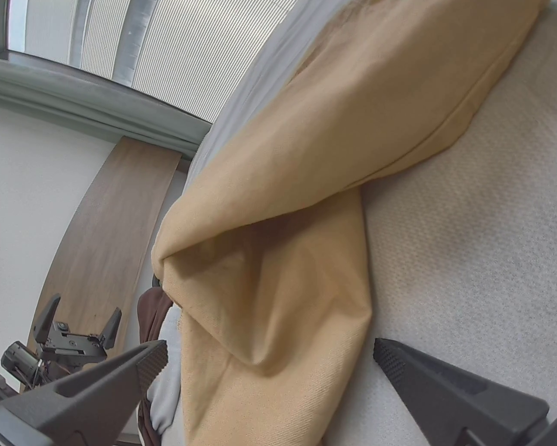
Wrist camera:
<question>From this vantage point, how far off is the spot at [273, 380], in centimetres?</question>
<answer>About 9.7 cm.</answer>
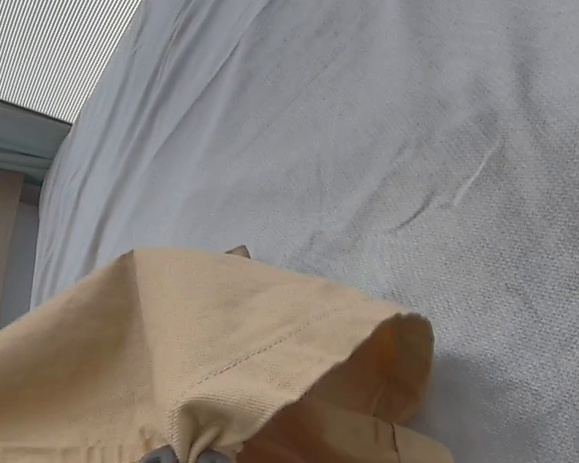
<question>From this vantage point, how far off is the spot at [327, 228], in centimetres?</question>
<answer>About 26.5 cm.</answer>
